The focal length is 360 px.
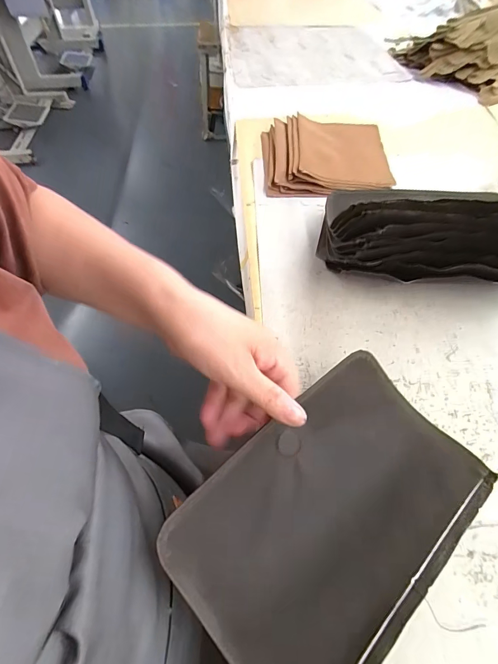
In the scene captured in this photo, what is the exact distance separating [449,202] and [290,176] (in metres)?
0.235

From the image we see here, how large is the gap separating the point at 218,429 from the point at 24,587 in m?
0.154

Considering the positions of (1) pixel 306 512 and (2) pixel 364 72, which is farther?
(2) pixel 364 72

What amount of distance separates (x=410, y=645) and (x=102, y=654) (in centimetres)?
18.2

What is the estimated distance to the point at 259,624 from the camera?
8.99 inches

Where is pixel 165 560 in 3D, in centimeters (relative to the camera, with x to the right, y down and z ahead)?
(-5.1, 14.1, 22.5)

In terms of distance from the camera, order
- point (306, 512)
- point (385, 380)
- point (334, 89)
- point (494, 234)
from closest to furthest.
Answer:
point (306, 512)
point (385, 380)
point (494, 234)
point (334, 89)

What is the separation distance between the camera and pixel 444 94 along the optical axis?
745 mm

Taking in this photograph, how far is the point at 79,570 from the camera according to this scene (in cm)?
19.7

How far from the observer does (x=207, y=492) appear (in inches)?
9.68

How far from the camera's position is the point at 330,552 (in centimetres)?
25.6

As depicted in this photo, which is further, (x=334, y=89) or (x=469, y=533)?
(x=334, y=89)

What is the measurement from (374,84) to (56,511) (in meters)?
0.979

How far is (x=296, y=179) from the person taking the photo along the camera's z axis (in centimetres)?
52.1

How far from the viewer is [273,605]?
23.5 cm

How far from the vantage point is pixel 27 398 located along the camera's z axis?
17.2 cm

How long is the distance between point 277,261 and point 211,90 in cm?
216.9

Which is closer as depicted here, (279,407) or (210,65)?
(279,407)

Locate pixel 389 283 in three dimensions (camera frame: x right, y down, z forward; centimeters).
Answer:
(16.0, -5.6, 41.5)

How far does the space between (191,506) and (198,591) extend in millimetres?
50

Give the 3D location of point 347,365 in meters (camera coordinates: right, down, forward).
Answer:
(0.083, 0.028, 0.310)

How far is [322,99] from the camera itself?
787 mm

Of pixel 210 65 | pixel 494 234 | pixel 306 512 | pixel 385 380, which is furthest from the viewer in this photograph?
pixel 210 65
